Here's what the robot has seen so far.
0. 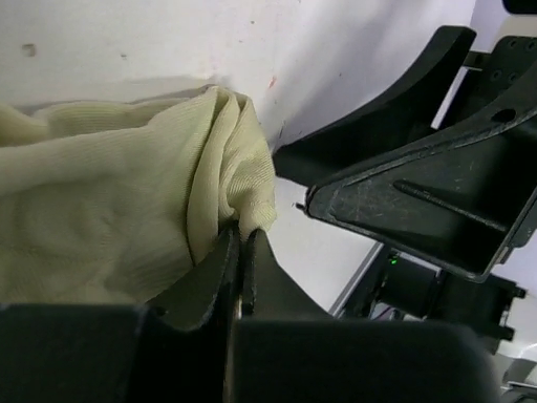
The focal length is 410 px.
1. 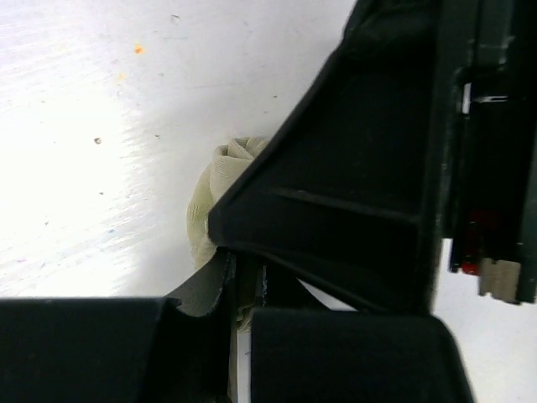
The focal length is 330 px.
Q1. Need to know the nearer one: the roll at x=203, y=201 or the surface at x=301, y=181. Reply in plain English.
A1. The surface at x=301, y=181 is closest.

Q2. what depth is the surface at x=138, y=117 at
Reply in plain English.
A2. 145 millimetres or so.

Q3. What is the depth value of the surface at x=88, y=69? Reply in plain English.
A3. 138 millimetres.

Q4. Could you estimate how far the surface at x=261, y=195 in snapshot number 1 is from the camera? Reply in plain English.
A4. Approximately 104 millimetres.

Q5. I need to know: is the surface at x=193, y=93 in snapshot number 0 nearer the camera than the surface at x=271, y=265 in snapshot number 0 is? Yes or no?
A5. No.

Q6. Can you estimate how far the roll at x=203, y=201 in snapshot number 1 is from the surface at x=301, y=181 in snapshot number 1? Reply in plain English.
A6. Around 64 millimetres.

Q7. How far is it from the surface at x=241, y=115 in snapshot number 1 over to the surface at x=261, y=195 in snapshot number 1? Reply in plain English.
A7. Around 67 millimetres, point to point.

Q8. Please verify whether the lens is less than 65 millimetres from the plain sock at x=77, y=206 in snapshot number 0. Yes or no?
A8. No.

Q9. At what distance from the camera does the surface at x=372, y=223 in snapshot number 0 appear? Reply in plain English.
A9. About 162 millimetres.

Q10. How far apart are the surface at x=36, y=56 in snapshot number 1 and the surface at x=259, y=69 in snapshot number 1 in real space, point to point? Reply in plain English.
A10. About 93 millimetres, straight-line.

